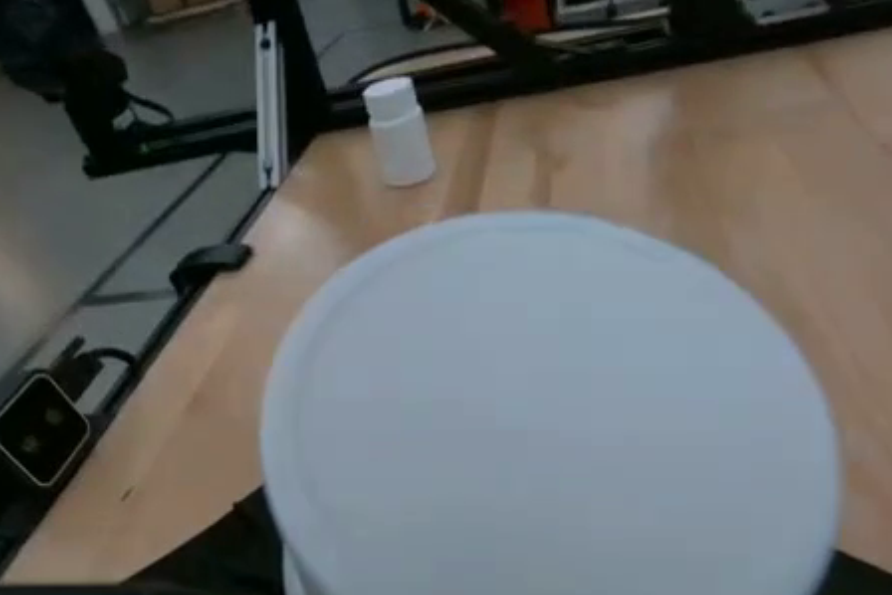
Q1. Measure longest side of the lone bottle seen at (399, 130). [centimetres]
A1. 7.5

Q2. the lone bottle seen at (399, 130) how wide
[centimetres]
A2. 3.9

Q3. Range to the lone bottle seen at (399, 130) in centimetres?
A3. 45.7

